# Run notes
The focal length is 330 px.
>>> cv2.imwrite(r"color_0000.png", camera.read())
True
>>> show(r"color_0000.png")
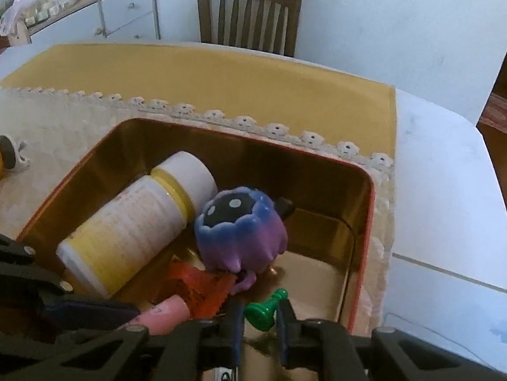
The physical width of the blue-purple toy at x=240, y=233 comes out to 53 millimetres.
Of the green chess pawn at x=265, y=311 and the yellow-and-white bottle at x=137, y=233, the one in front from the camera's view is the green chess pawn.
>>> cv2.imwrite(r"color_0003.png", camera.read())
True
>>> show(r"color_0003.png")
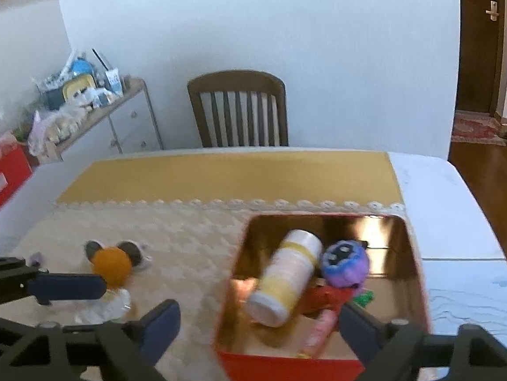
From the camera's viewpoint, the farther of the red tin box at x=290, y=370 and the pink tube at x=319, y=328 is the pink tube.
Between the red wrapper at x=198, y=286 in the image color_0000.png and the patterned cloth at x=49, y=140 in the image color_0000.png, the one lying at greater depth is the patterned cloth.
